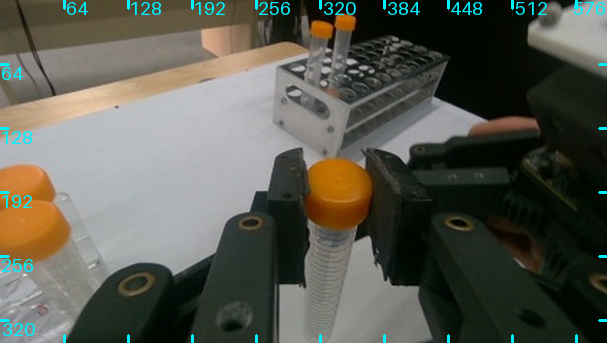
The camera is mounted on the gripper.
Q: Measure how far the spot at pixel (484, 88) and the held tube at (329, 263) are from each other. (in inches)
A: 40.8
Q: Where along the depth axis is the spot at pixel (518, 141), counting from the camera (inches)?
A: 5.3
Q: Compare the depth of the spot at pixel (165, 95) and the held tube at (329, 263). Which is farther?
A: spot at pixel (165, 95)
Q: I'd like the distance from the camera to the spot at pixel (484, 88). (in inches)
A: 37.0
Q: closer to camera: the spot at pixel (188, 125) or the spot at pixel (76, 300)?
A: spot at pixel (76, 300)
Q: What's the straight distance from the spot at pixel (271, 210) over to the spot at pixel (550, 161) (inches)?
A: 4.4
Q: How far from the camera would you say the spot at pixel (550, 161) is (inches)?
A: 4.7
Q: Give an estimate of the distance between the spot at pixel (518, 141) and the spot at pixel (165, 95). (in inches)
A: 15.6
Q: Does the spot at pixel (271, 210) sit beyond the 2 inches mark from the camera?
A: yep
